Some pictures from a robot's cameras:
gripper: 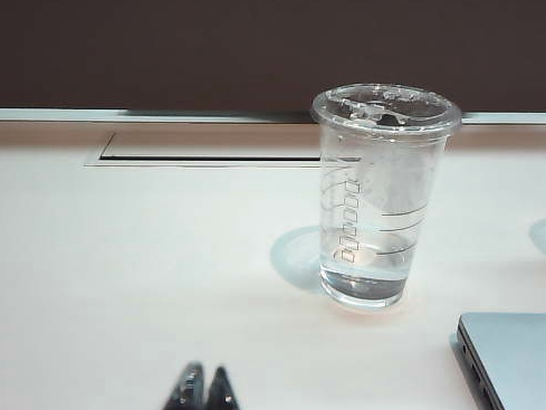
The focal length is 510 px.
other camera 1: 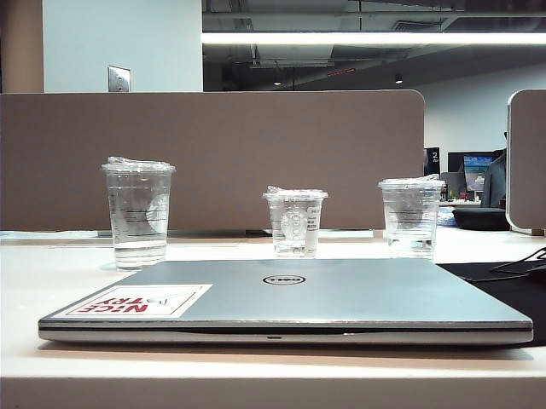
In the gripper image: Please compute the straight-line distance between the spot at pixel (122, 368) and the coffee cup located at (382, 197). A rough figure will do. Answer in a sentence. A string stretched from the spot at pixel (122, 368) to the coffee cup located at (382, 197) would measure 198 mm.
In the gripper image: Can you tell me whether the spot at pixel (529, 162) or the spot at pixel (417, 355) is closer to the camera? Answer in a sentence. Of the spot at pixel (529, 162) and the spot at pixel (417, 355), the one in front from the camera's view is the spot at pixel (417, 355).
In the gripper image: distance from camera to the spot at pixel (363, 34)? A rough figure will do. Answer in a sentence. Along the camera's viewing axis, the spot at pixel (363, 34) is 671 mm out.
